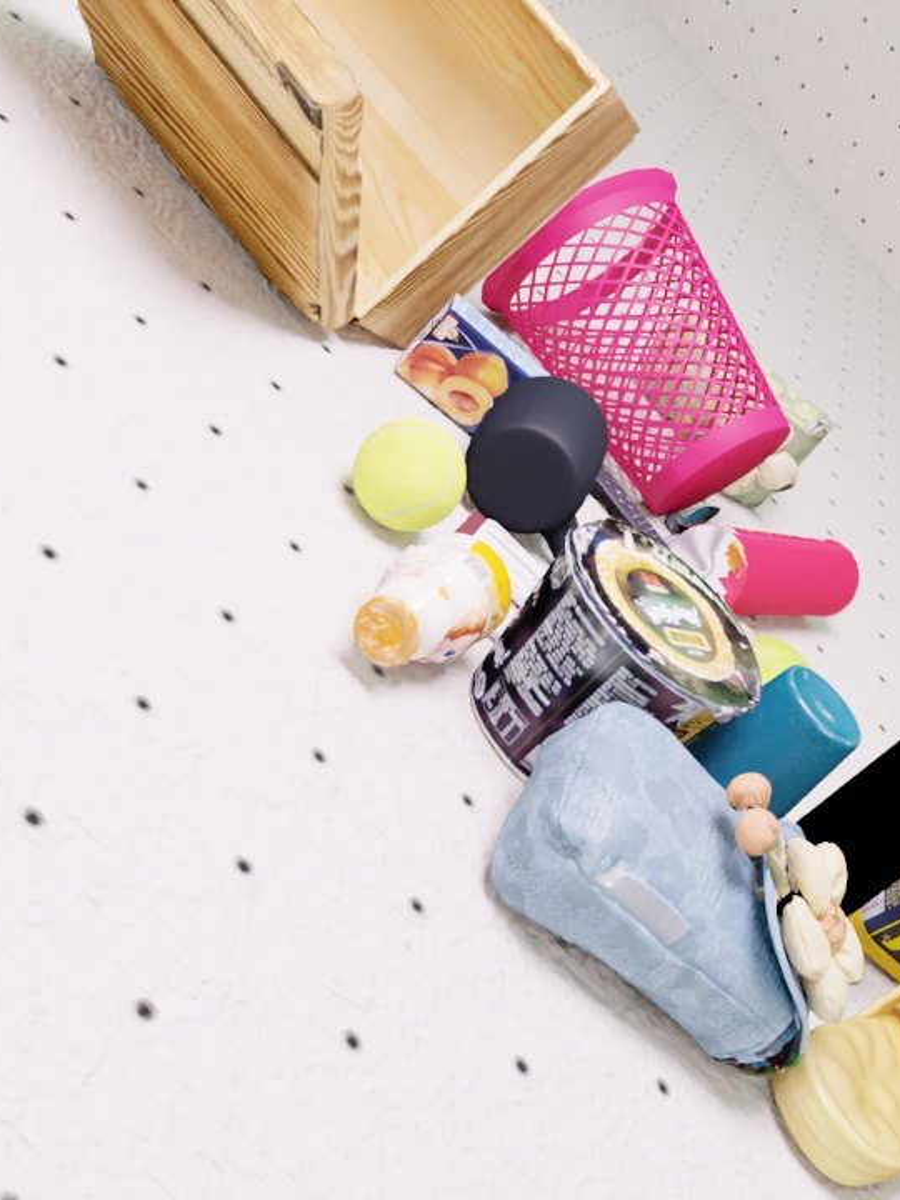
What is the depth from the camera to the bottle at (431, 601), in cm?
80.1
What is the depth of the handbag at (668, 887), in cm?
74.7
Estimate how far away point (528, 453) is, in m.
0.97
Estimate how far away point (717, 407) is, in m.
1.31
